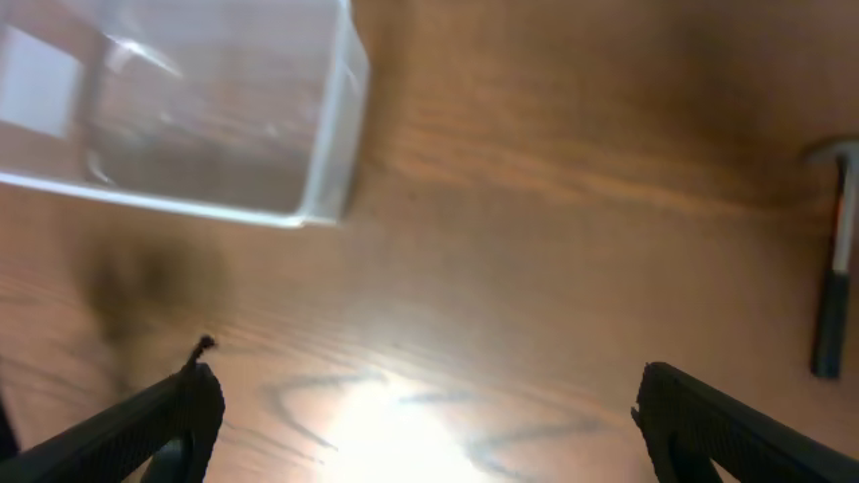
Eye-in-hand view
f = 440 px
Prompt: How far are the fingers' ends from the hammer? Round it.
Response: 17 inches.

